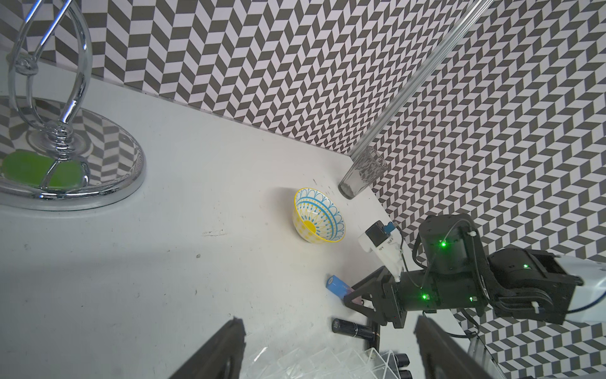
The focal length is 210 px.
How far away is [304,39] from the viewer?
46.3cm

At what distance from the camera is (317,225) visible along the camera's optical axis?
0.455 metres

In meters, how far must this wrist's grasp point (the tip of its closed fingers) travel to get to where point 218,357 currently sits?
0.043

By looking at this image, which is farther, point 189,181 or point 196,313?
point 189,181

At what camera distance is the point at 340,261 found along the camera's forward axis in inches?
17.87

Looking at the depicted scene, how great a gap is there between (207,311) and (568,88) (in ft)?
2.837

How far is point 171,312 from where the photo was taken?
230 millimetres

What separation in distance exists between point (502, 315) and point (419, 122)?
625 millimetres

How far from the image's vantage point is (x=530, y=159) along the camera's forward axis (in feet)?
1.835

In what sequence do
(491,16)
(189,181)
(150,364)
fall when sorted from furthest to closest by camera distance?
(491,16), (189,181), (150,364)

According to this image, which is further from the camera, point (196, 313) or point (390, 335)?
point (390, 335)

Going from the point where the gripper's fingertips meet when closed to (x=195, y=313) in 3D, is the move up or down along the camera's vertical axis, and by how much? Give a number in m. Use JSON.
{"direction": "down", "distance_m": 0.068}

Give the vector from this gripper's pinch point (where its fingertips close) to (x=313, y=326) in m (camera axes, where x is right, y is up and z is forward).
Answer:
(-0.013, -0.125, 0.230)

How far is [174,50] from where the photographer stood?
37.2 centimetres

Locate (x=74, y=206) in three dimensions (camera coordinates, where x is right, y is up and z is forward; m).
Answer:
(-0.265, -0.003, 0.227)

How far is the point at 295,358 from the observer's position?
0.920 feet

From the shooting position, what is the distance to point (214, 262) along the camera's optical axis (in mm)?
289

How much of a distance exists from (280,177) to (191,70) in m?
0.256

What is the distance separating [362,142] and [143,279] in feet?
2.537

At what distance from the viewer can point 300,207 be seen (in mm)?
436

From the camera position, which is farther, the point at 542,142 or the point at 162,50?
the point at 542,142

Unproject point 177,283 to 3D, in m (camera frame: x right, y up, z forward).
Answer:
(-0.170, -0.087, 0.248)

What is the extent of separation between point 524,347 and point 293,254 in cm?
69.3

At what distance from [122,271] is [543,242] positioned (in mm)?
853

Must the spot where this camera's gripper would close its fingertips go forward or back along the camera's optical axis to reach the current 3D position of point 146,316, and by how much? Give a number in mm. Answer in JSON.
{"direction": "forward", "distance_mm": 120}

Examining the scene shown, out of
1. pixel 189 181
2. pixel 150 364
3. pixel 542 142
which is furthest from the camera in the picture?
pixel 542 142

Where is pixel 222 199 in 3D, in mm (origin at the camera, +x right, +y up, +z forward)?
(-168, 6, 359)
